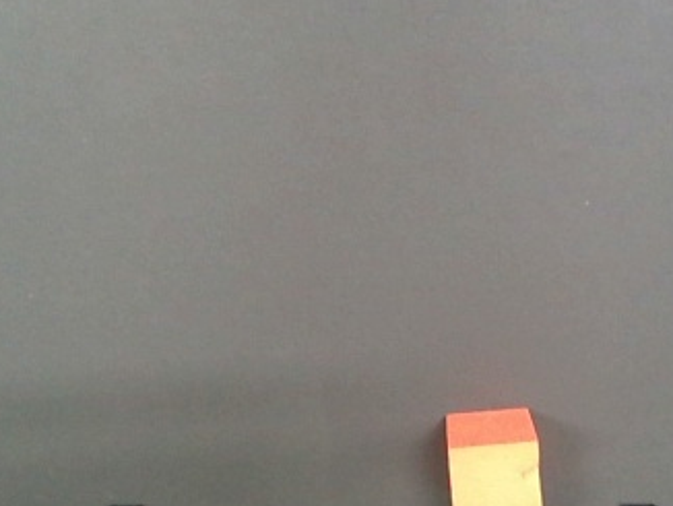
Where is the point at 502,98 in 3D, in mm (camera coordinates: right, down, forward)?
(115, -107, 542)

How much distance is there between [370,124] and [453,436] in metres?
0.224

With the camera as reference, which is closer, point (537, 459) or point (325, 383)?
point (537, 459)

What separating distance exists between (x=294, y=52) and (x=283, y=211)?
0.110 m

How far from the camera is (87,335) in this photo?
604mm

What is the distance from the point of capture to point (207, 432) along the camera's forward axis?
60.7 centimetres

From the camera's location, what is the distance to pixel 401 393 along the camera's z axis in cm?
58.6

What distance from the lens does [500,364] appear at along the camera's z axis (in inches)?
22.59

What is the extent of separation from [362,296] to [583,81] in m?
0.215

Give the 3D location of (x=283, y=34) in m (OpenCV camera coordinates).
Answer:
(-0.035, -0.149, 0.551)

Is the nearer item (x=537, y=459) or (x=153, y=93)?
(x=537, y=459)

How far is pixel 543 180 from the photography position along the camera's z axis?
548 millimetres

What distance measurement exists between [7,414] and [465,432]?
34.2cm

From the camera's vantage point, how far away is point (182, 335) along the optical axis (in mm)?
596

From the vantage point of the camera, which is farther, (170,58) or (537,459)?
(170,58)

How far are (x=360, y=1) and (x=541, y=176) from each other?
6.81 inches

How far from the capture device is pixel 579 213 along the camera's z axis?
1.801 ft

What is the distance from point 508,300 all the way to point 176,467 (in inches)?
10.97

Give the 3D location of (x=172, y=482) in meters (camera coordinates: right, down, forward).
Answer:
(-0.122, 0.173, 0.617)

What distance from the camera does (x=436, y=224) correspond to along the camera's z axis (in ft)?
1.842

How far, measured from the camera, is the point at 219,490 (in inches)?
24.20
